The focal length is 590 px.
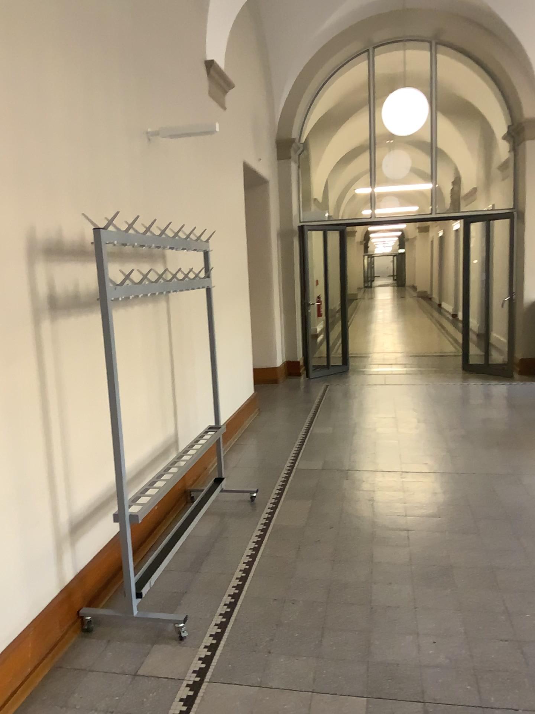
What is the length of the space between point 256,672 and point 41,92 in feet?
8.23

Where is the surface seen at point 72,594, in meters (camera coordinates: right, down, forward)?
(-0.86, 1.09, 2.63)

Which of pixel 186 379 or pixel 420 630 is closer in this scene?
pixel 420 630

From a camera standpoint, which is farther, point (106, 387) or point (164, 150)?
point (164, 150)

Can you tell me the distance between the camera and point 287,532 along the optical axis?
3.51 metres

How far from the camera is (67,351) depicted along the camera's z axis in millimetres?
2678

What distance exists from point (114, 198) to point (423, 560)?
2512 mm

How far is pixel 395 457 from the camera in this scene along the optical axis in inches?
184

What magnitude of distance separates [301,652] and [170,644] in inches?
21.8

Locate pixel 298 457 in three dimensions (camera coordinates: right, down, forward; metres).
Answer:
(0.26, 0.87, 4.77)

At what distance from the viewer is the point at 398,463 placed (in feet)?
14.9

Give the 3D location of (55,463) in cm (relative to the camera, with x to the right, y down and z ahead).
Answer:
(-91, 49, 255)

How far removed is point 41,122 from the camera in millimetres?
2469

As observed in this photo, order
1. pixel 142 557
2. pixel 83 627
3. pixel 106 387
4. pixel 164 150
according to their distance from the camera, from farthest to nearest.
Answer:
1. pixel 164 150
2. pixel 142 557
3. pixel 83 627
4. pixel 106 387

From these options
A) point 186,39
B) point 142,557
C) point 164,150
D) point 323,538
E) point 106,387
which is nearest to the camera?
point 106,387

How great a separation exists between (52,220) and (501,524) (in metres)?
2.93

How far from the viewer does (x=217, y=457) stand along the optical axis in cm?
462

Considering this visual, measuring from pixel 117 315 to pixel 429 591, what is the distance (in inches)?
84.5

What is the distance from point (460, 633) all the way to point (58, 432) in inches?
75.4

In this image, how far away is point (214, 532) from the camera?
3543 mm

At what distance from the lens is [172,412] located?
13.0 ft

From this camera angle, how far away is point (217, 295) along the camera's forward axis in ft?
16.4

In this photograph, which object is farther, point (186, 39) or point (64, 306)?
point (186, 39)
